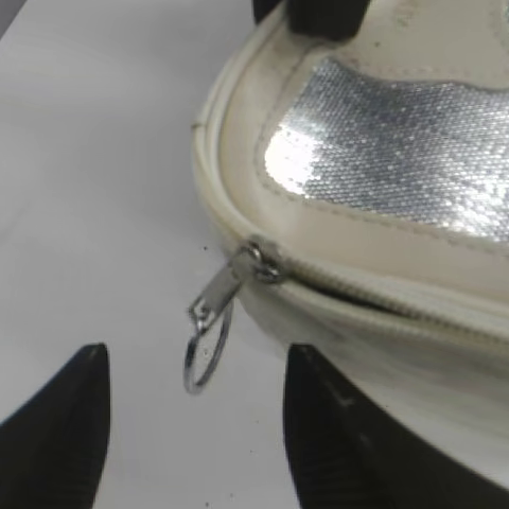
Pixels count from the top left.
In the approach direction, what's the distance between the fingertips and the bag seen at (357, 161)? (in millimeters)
About 24 millimeters along the axis.
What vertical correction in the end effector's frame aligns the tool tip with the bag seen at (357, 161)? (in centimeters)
The gripper's vertical error to the bag seen at (357, 161), expressed in its own frame, is 4.8 centimeters up.
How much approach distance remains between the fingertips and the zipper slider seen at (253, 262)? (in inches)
I'd say 0.3 inches.
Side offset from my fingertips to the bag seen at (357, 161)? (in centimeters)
3.9 centimeters to the right to line up with the bag seen at (357, 161).
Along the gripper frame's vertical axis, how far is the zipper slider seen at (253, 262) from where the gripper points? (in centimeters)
The TCP, moving up or down in the gripper's frame to center on the zipper slider seen at (253, 262), needs to go 2.9 centimeters up.
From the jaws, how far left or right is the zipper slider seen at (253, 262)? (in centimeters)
1.3 centimeters to the right.
